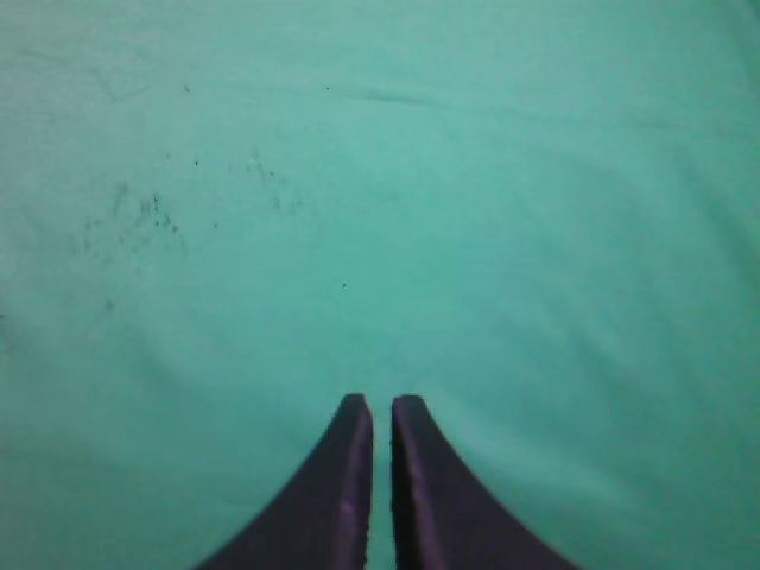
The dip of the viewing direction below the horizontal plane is 68 degrees.
